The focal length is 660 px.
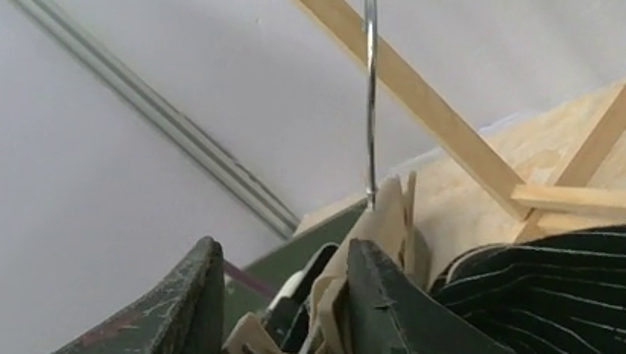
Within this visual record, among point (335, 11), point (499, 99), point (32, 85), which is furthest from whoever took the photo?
point (32, 85)

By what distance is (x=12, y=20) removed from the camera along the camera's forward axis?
2.887ft

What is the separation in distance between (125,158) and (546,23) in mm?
584

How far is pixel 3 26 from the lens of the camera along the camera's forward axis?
87.0cm

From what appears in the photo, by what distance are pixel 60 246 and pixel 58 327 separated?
10.0 centimetres

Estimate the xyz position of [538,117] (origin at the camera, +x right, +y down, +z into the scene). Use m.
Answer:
(0.223, -0.059, 0.648)

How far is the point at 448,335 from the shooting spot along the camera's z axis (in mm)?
90

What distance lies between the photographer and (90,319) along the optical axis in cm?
82.8

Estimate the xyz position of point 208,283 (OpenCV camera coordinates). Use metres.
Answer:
(-0.018, 0.018, 0.114)

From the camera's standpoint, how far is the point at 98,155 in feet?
2.933

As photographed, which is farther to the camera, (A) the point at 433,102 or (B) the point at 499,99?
(B) the point at 499,99

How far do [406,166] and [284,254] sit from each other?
186mm

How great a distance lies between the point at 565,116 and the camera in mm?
612

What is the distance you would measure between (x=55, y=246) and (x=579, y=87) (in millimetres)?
638

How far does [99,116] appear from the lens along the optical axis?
2.986ft

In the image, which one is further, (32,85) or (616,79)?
(32,85)

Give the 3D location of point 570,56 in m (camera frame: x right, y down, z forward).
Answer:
(0.236, -0.110, 0.598)

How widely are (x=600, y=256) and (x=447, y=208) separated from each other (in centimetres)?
50.1

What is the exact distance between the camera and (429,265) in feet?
1.981

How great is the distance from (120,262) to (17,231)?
0.134m

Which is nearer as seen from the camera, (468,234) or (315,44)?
(468,234)

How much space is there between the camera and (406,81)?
462 mm

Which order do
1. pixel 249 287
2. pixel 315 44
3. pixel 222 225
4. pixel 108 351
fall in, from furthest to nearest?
pixel 222 225, pixel 249 287, pixel 315 44, pixel 108 351
